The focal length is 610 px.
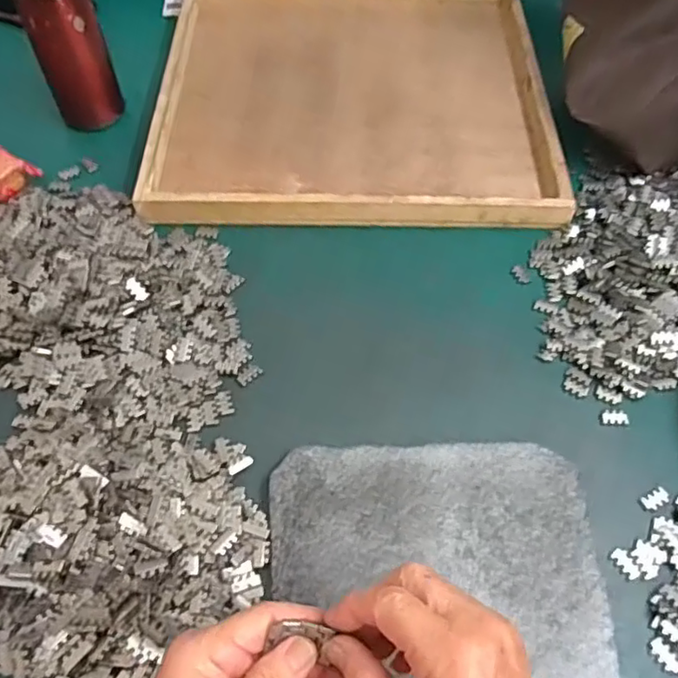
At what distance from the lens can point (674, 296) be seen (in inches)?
19.77

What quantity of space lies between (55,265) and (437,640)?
42.8 cm

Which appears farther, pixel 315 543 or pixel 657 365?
pixel 657 365

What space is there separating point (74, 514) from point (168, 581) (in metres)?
0.072

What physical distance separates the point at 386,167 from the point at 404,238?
101mm

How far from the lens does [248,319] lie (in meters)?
0.513

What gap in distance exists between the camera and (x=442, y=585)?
11.23 inches

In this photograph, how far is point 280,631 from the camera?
0.985ft

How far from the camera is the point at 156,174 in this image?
588 mm

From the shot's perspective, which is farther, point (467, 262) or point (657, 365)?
point (467, 262)

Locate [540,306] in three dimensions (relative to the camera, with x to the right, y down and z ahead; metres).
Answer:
(0.175, -0.027, 0.526)

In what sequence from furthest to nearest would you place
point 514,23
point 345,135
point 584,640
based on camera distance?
point 514,23 > point 345,135 > point 584,640

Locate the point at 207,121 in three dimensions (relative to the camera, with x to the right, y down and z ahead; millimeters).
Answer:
(-133, -220, 636)

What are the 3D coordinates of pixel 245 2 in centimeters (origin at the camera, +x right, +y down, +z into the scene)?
(-11.1, -39.6, 74.6)

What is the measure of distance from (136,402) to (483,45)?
0.589 metres

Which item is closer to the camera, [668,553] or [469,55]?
[668,553]

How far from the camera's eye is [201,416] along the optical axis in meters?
0.460

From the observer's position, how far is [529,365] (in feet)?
1.613

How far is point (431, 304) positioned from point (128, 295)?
253mm

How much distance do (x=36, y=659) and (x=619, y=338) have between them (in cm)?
47.6

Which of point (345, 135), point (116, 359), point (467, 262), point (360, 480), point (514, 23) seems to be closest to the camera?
point (360, 480)

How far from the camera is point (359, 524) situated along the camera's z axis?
0.411 m

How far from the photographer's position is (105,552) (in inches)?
14.70
